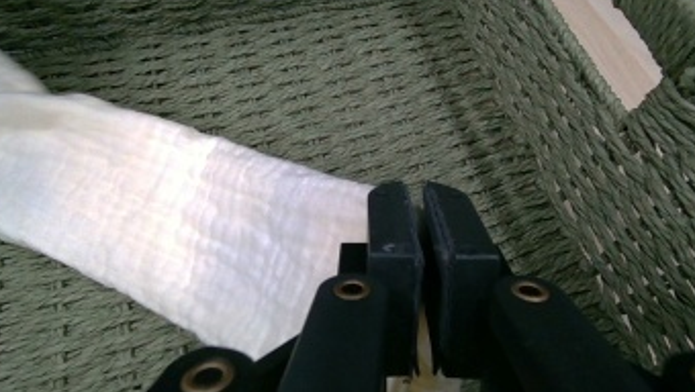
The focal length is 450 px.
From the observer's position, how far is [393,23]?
0.284m

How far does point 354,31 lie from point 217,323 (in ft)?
0.656

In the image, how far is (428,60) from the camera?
27.1 centimetres

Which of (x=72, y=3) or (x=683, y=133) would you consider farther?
(x=72, y=3)

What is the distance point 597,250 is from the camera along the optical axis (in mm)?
199

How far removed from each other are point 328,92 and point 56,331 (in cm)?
17.4

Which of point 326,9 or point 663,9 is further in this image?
point 326,9

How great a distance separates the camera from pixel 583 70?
7.41 inches

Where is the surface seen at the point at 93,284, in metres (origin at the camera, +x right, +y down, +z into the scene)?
(-0.112, 0.039, 0.203)

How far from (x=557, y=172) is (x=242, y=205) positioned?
0.506 ft

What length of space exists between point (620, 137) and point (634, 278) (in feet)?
0.195

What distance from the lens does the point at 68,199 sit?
19.5cm

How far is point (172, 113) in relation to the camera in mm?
246

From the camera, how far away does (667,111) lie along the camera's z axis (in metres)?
0.150

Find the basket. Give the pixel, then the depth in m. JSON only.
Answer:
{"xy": [591, 115], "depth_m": 0.188}

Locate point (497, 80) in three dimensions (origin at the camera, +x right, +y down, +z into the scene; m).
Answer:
(0.089, -0.068, 0.257)

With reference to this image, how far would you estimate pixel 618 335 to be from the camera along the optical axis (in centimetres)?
19.5

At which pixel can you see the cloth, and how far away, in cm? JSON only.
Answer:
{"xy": [142, 217], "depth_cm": 18.6}

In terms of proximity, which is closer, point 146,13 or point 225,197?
point 225,197
